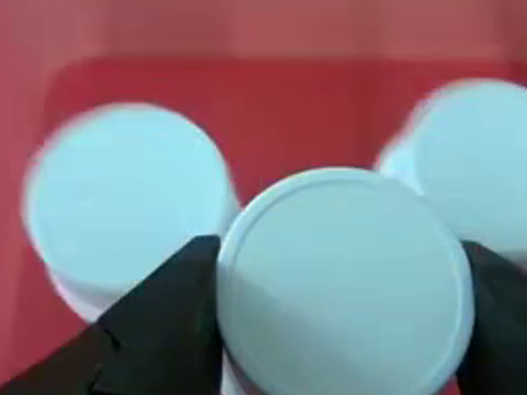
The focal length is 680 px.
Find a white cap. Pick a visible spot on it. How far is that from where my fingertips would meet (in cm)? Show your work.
Where the fingertips would meet: at (346, 278), depth: about 11.0 cm
White cap: at (127, 188), depth: about 11.8 cm
Ahead = object depth - fingertip depth = 11.8 - 11.0 = 0.8 cm
Right of the fingertips: about -3.7 cm
Down from the fingertips: about -1.4 cm
Total distance = sqrt(ahead^2 + right^2 + down^2) = sqrt(0.8^2 + (-3.7)^2 + (-1.4)^2) = 4.0 cm
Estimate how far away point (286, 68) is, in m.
0.217
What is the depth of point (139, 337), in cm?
7.4
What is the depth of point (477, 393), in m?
0.091
